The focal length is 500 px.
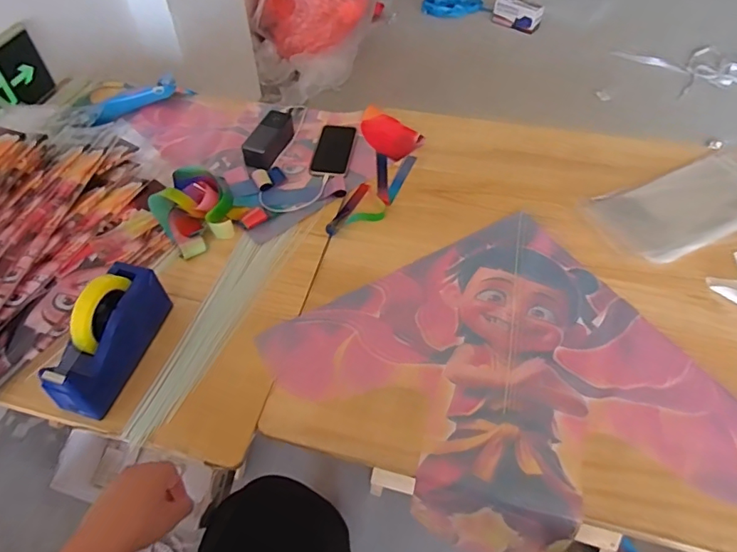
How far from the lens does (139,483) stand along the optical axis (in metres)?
0.51

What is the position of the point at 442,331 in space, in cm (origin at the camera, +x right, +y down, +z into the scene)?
(11.0, 8.4, 76.1)

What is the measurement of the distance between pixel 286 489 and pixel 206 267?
1.260ft

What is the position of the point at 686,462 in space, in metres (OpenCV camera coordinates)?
(0.389, 0.229, 0.643)

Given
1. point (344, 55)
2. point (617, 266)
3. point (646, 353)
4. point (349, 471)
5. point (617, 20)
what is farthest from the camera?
point (617, 20)

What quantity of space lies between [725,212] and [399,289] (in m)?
0.57

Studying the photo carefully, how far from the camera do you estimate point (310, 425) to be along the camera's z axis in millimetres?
678

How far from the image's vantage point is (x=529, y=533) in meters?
0.64

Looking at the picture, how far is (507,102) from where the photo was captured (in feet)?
6.52

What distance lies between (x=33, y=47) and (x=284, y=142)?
2.017 feet

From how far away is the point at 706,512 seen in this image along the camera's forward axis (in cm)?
59.9

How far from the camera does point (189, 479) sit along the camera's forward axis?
73.8 cm

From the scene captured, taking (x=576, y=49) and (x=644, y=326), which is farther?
(x=576, y=49)

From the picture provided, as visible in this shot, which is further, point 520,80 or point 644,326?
point 520,80

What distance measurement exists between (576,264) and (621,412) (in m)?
0.25

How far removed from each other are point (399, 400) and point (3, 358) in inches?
22.21

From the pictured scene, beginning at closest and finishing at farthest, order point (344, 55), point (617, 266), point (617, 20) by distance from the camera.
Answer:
point (617, 266)
point (344, 55)
point (617, 20)

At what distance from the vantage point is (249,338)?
2.468 ft

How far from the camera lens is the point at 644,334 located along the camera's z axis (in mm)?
767

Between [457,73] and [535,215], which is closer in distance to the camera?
[535,215]

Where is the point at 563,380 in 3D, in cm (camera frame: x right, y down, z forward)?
(26.9, 14.5, 71.5)

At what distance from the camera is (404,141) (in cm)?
102.7

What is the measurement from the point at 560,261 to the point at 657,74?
159.5cm
